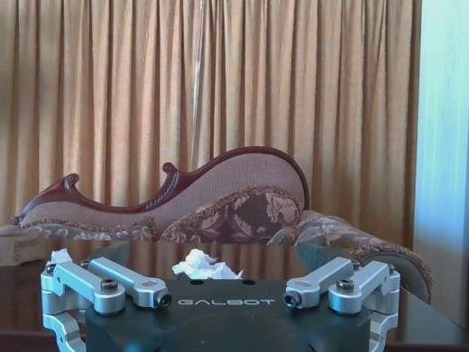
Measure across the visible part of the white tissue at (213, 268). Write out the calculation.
Real span: about 10.5 cm
Endpoints: (184, 261), (241, 275)
Span in the image = sqrt((241 - 184)^2 + (275 - 261)^2) = 59 px
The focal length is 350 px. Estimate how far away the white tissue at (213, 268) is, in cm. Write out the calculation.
Depth = focal length * real span / span in the image = 350 * 10.5 / 59 = 62.3 cm
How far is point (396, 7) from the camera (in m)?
2.557
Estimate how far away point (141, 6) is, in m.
2.523
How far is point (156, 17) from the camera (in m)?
2.519
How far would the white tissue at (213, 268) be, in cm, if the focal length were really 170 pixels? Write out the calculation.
Depth = focal length * real span / span in the image = 170 * 10.5 / 59 = 30.3 cm
